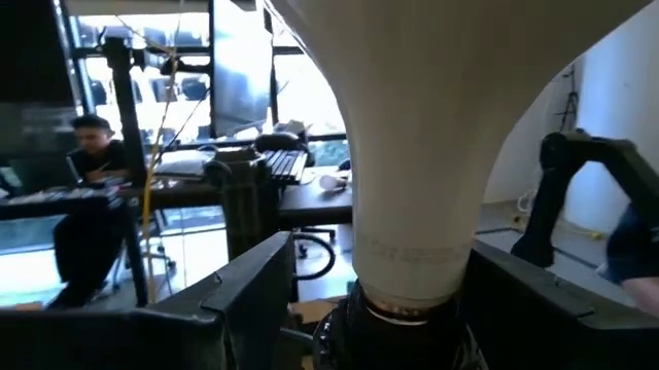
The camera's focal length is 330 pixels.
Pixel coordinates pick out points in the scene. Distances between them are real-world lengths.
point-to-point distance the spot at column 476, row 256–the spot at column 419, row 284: 0.017 meters
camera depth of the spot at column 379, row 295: 0.083 meters
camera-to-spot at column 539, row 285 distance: 0.066 meters
